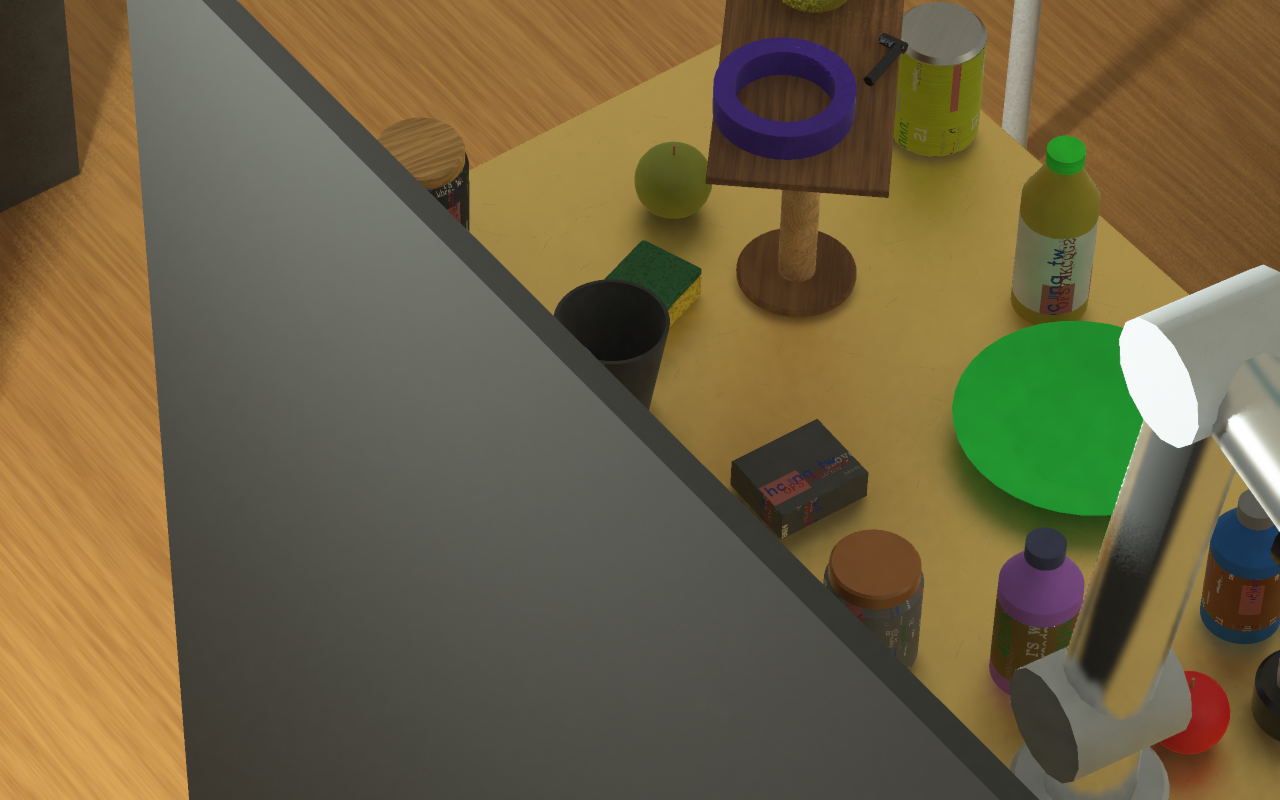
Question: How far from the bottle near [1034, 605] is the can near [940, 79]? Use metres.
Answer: 0.56

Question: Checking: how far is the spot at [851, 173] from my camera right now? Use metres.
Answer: 3.69

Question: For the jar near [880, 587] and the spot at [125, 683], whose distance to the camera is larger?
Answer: spot at [125, 683]

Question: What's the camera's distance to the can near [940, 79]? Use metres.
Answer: 3.96

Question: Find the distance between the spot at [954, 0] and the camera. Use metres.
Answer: 5.38

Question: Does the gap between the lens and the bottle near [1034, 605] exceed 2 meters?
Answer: yes

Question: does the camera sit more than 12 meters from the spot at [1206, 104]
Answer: no

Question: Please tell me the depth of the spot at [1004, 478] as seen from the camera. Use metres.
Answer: 3.77

